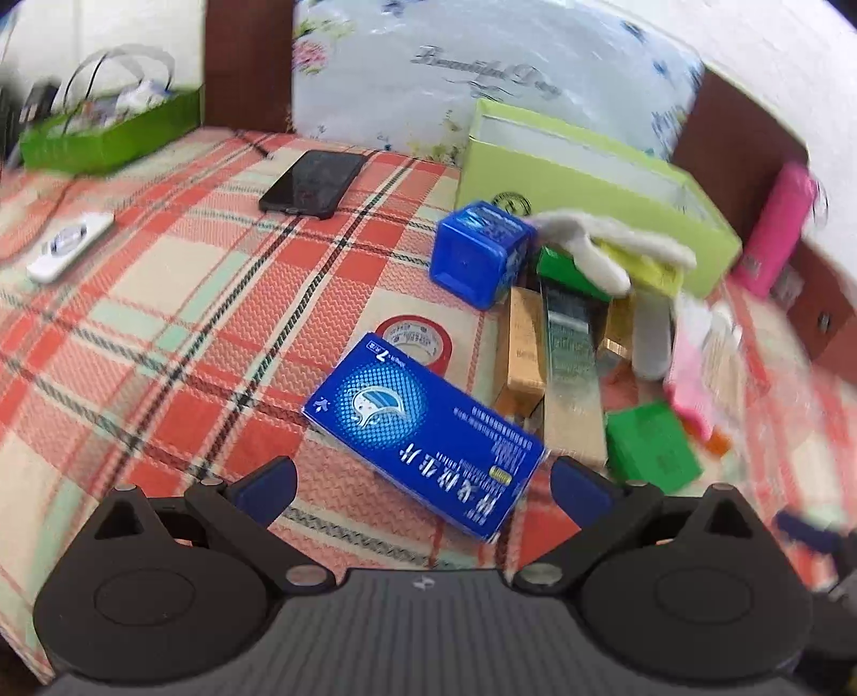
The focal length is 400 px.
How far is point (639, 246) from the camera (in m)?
0.21
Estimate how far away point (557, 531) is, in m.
0.19
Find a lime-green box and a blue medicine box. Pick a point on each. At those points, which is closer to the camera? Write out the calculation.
Lime-green box: pixel (528, 163), depth ≈ 28.0 cm
Blue medicine box: pixel (444, 448), depth ≈ 18.2 cm
Comparison: 18.2 < 28.0
Closer: blue medicine box
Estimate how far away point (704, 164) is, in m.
0.36
